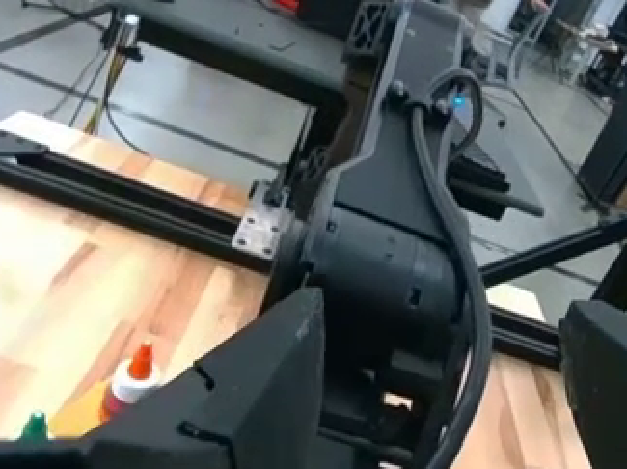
Suppose the picture is spun 180°: on which side of the orange cap seen at <141, 361> does the green cap seen at <33, 423> land, left or right?
right

Does nudging the green cap seen at <33, 423> toward the right edge of the picture mean closing in on the orange cap seen at <141, 361> sideways?
yes

